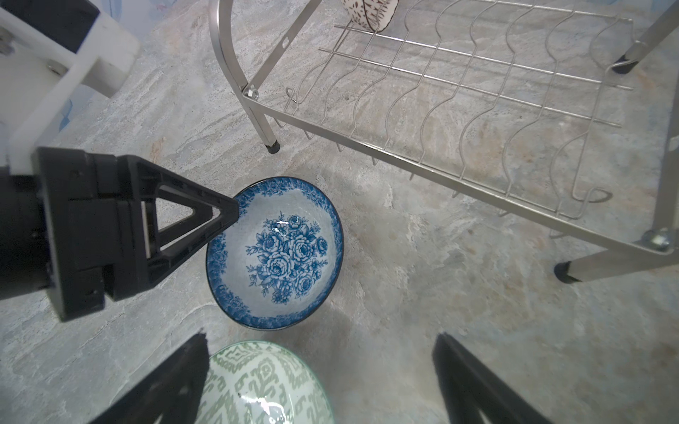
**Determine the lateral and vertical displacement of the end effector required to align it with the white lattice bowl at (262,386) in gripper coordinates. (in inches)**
left by 1.7 inches / down by 3.5 inches

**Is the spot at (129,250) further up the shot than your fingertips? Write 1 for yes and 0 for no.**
1

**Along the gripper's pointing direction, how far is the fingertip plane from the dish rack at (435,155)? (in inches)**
7.7 inches

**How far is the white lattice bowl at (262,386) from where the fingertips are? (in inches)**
4.2 inches

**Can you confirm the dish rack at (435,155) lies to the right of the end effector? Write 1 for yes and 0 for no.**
1

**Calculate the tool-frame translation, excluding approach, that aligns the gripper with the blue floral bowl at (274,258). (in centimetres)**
left by 4.8 centimetres / down by 4.7 centimetres

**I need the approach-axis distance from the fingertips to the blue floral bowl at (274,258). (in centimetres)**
11.8 centimetres

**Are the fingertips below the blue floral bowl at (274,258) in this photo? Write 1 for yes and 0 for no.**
1

